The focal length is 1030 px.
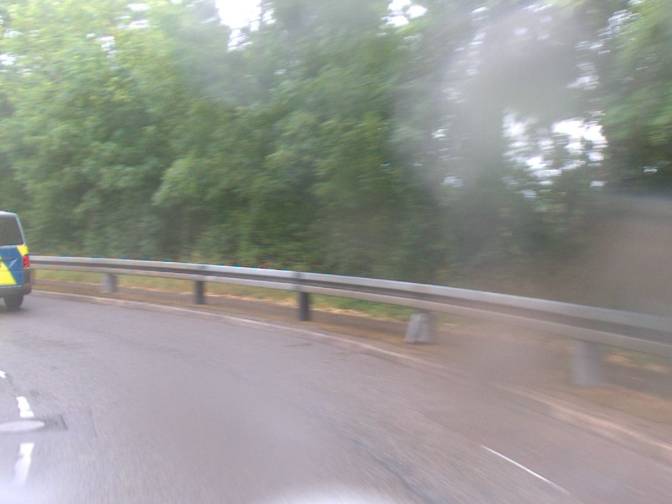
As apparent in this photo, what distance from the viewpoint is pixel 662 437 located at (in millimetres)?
7103

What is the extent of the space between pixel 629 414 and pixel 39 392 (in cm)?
643

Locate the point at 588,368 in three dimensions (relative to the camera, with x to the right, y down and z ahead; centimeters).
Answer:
(229, 101, 923)

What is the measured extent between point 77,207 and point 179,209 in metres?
4.76

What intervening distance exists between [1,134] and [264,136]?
37.2 feet

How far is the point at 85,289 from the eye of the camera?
24.3 m

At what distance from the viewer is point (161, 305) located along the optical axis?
20.2 meters

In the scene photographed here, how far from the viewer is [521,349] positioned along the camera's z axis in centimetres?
1234

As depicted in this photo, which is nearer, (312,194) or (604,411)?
(604,411)

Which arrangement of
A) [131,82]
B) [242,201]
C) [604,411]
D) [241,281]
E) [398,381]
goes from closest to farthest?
[604,411]
[398,381]
[241,281]
[242,201]
[131,82]

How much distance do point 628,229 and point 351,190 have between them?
7.29 metres

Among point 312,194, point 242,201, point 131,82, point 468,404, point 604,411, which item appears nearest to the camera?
point 604,411

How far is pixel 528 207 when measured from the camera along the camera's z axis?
1690 centimetres

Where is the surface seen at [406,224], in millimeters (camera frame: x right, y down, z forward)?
(1488, -560, 21583)

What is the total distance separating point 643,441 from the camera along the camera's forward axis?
7.33 meters

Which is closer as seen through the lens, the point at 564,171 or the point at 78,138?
the point at 564,171

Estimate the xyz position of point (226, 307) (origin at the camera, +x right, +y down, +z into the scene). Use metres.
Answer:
(-1.97, 0.97, 19.02)

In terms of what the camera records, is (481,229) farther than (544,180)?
No

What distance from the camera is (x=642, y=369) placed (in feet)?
33.7

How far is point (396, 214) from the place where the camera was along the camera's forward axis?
2139 cm

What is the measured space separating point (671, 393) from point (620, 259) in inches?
224

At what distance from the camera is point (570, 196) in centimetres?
1625

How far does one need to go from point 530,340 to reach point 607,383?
4.45 metres
